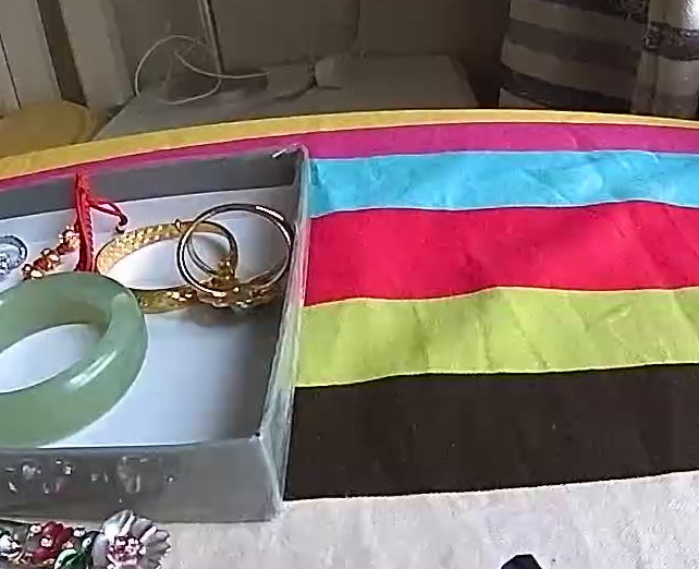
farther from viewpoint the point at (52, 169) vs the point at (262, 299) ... the point at (52, 169)
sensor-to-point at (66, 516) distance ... 167 mm
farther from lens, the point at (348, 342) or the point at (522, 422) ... the point at (348, 342)
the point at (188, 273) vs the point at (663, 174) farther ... the point at (663, 174)
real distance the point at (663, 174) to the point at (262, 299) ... 230 mm
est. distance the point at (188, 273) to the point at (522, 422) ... 132 mm
